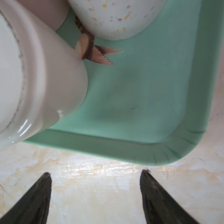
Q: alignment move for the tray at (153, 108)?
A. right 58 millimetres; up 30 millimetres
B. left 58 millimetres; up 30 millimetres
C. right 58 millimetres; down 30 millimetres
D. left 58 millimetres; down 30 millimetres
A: A
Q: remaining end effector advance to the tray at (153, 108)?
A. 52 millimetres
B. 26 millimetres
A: A
